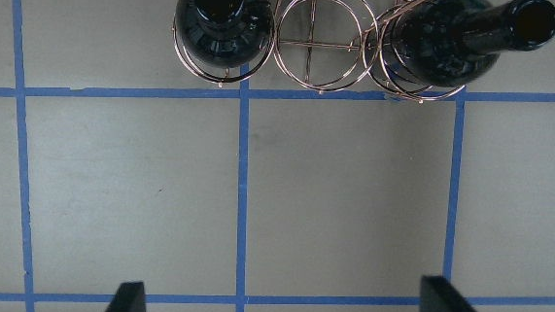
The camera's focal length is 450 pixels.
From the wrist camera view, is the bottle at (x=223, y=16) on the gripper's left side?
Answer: Yes
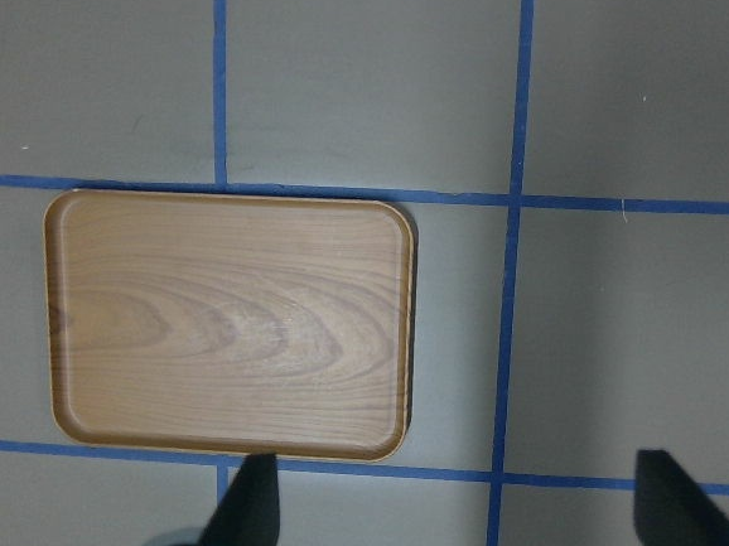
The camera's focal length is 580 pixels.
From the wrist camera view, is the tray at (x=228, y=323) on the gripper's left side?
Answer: Yes
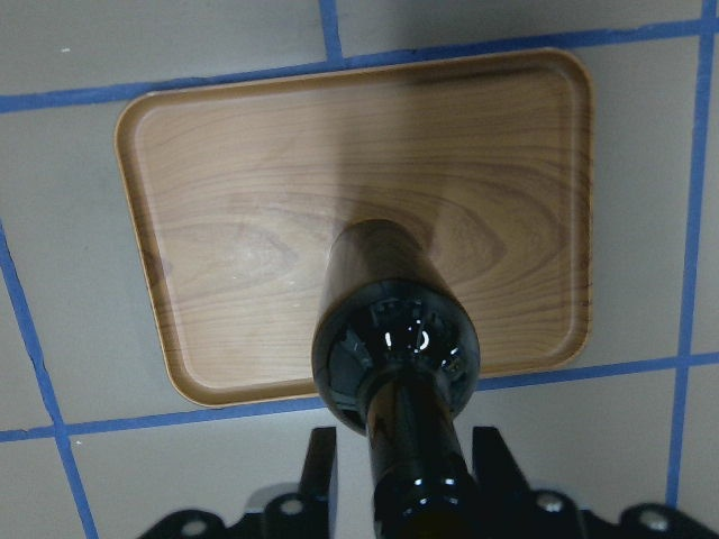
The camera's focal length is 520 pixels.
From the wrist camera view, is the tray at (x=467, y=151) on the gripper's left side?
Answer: No
